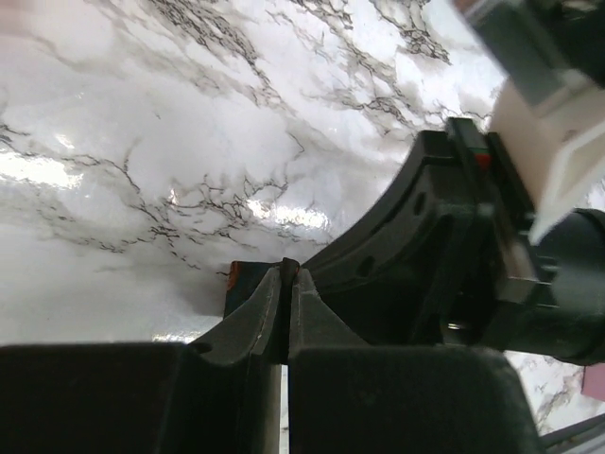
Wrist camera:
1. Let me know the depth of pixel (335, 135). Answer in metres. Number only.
0.261
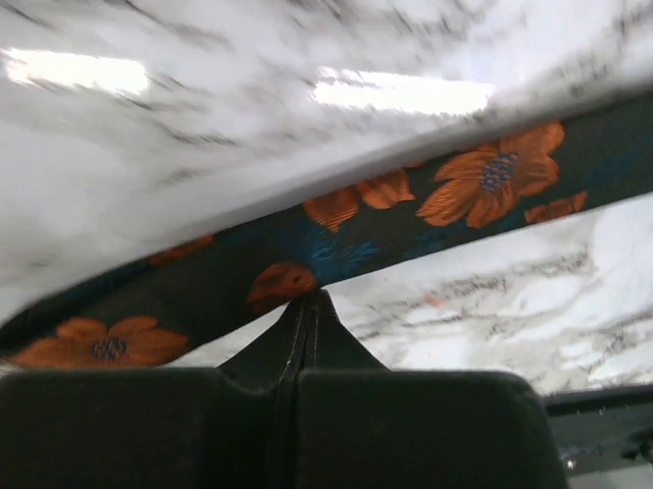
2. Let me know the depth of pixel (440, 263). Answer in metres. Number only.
0.156
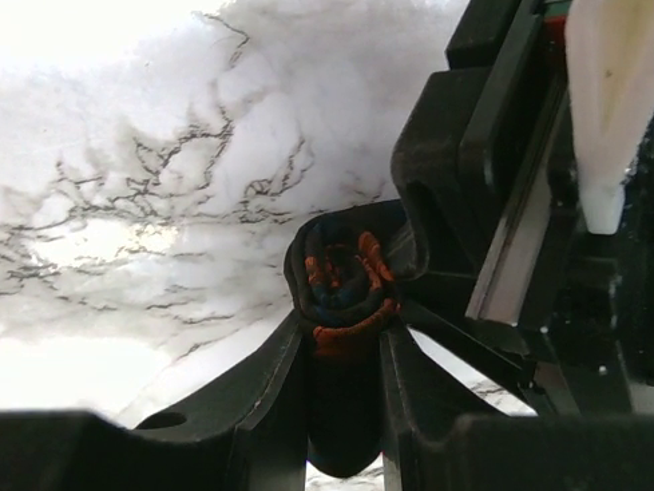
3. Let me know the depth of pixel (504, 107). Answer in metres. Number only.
0.072
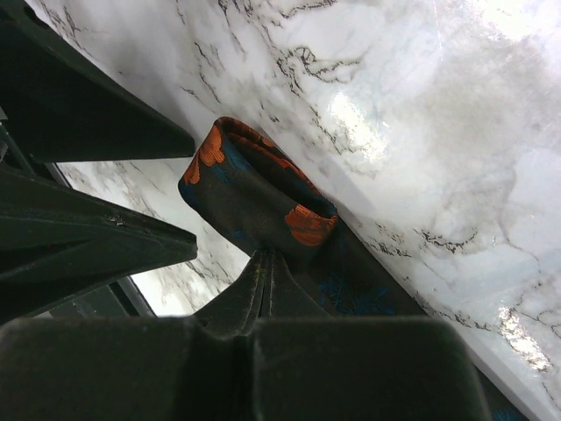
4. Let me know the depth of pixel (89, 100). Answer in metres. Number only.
0.147
